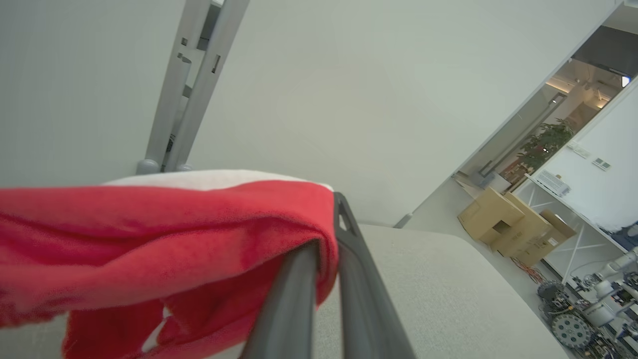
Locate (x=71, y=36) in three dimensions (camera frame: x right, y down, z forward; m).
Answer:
(-0.383, -0.250, 0.355)

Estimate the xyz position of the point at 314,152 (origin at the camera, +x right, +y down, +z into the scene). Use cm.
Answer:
(-1.1, -12.5, 67.6)

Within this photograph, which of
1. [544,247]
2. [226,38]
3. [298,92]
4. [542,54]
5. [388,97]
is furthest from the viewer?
[544,247]

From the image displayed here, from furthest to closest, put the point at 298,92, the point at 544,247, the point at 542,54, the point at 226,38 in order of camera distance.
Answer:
the point at 544,247
the point at 542,54
the point at 298,92
the point at 226,38

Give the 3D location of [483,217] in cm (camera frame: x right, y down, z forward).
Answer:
(140.5, 17.1, 207.1)

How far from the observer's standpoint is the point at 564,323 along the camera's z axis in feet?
4.42

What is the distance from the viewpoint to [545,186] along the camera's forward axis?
2.67 meters

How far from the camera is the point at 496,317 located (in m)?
0.54

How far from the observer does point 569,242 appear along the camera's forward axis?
2.27 meters

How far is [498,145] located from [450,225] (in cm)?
256.8

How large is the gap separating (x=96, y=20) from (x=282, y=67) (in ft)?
0.99

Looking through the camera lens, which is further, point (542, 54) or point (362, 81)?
point (542, 54)

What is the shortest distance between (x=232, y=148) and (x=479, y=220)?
2215 mm

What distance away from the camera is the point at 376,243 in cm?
52.9

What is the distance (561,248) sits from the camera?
2310 mm

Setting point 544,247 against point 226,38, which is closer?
point 226,38

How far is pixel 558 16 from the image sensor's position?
24.71 inches

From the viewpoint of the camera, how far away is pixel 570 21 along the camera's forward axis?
25.76 inches

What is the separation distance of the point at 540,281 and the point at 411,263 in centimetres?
234.1

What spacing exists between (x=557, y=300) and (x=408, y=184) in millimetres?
1587

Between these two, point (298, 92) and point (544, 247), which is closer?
point (298, 92)

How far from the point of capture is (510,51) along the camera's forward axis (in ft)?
2.17

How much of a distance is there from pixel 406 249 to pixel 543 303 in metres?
1.85
